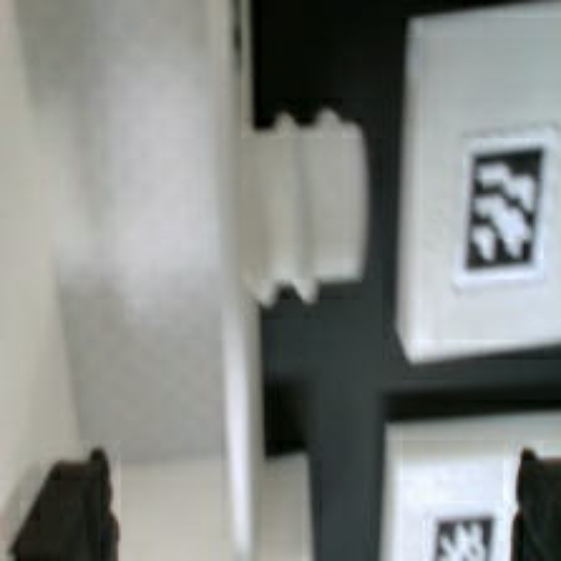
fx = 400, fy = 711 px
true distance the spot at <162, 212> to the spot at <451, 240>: 0.083 m.
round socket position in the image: Not in this picture.
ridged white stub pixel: <308, 212>
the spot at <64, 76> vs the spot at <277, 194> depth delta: 0.032 m.
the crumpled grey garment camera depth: No crumpled grey garment visible.
